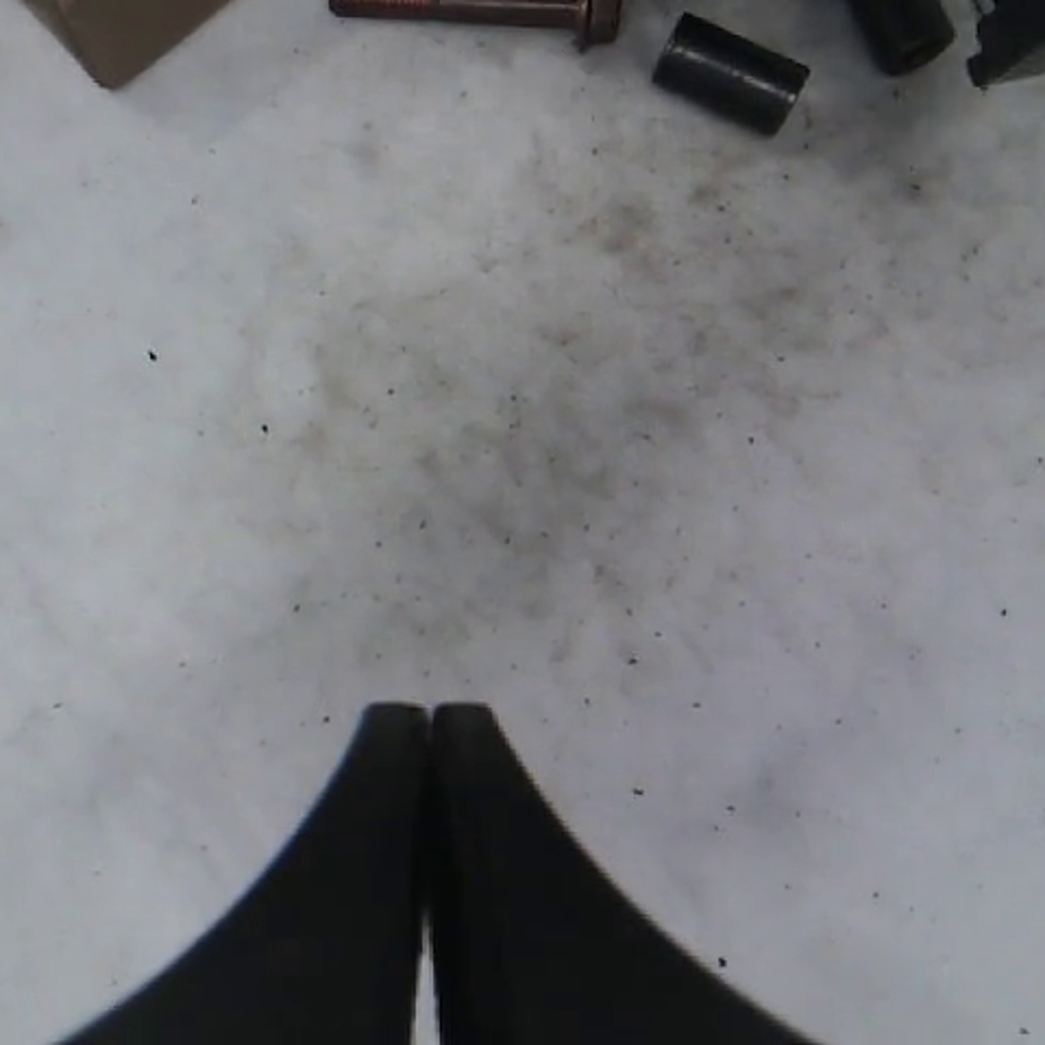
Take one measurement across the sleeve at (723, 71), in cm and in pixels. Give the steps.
Actual size ~ 3.3 cm
Edges: (667, 46), (793, 104)
Size in pixels = sqrt((793 - 667)**2 + (104 - 46)**2) = 139 px
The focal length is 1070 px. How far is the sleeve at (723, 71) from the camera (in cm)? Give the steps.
Depth = focal length * actual size / size in pixels = 1070 * 3.3 / 139 = 25.4 cm
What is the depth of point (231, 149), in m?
0.28
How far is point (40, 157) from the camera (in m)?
0.28
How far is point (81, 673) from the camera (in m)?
0.25
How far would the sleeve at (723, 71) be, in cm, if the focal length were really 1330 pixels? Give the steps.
Depth = focal length * actual size / size in pixels = 1330 * 3.3 / 139 = 31.6 cm
